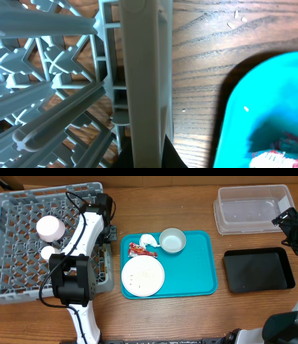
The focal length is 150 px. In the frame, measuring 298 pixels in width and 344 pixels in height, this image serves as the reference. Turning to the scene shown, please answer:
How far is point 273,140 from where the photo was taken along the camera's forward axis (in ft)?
0.480

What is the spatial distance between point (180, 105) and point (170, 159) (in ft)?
0.314

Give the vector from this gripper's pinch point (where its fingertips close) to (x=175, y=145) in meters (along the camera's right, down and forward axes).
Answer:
(0.030, 0.035, 0.074)

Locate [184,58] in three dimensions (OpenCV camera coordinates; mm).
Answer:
(32, -23, 137)

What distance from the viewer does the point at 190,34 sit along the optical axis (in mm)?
130

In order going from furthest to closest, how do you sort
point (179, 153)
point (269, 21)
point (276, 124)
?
point (179, 153) → point (276, 124) → point (269, 21)

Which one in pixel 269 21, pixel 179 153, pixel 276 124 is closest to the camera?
pixel 269 21

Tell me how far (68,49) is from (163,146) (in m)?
0.132

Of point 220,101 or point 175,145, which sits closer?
point 220,101

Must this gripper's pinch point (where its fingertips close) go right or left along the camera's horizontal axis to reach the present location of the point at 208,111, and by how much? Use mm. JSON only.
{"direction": "right", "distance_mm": 60}

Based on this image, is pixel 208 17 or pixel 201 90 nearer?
pixel 208 17

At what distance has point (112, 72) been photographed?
5.60 inches

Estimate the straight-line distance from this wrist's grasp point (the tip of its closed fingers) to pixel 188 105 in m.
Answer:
0.070

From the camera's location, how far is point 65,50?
14.7 cm

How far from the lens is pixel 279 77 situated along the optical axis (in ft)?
0.418

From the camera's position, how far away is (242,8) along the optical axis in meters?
0.118

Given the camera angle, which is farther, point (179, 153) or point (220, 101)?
point (179, 153)

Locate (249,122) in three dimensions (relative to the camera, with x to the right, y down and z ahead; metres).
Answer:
(0.096, 0.036, 0.144)

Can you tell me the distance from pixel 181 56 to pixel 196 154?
110 millimetres

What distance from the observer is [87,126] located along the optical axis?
0.162 metres

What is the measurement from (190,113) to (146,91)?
0.372 ft

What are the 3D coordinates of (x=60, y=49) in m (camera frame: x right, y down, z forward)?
(-0.088, -0.034, 0.148)

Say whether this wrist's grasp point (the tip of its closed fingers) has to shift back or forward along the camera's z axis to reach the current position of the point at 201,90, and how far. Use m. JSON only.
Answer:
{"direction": "forward", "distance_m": 0.049}

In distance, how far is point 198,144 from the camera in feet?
0.540

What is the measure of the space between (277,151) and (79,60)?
0.196 meters

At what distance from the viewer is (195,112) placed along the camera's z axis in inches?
6.01

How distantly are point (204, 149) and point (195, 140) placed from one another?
0.015 meters
